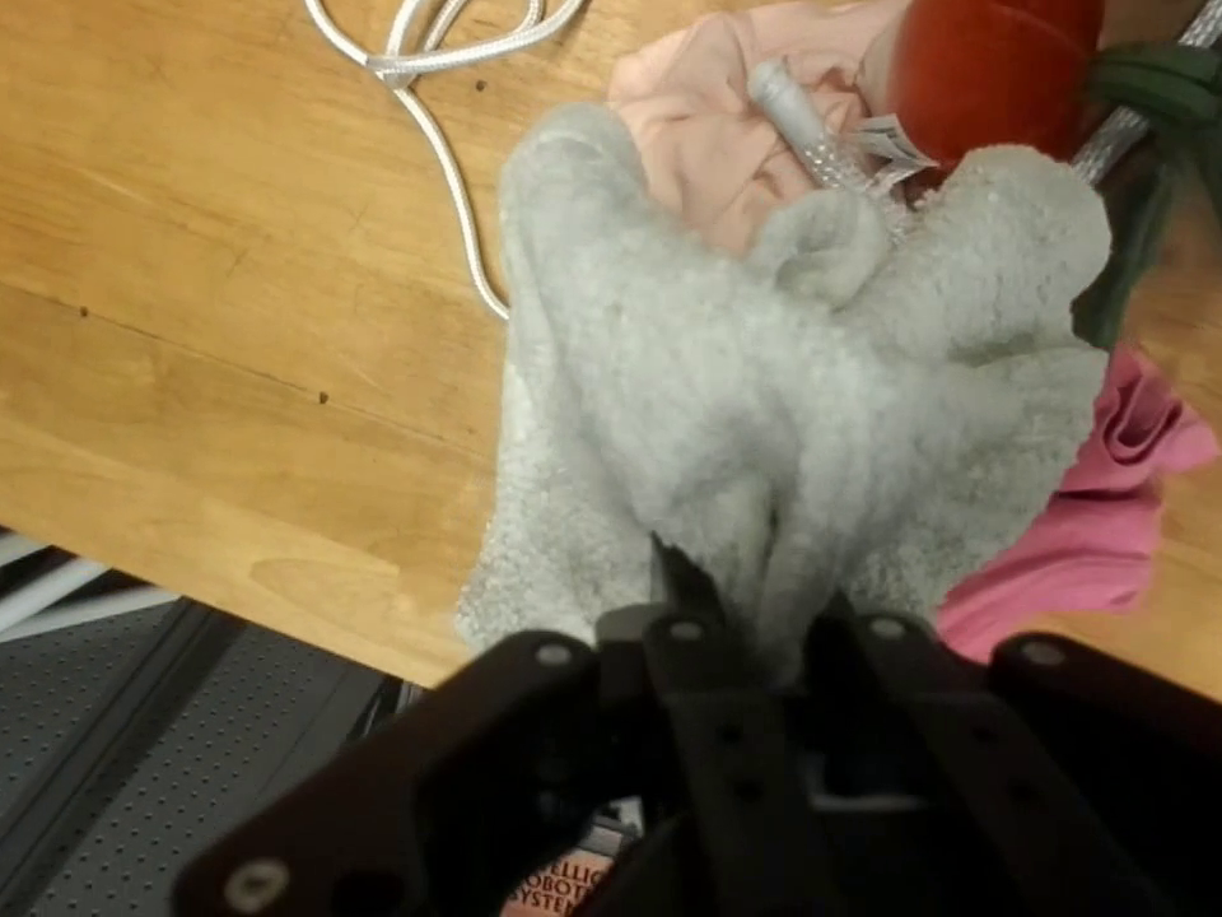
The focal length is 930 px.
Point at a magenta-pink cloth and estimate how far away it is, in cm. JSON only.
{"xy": [1094, 522], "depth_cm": 36.8}
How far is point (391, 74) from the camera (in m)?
0.393
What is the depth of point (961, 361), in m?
0.151
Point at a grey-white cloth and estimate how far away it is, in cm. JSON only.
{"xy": [713, 344], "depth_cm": 14.4}
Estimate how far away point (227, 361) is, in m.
0.477
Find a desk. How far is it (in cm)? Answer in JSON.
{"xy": [167, 256], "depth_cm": 46.2}
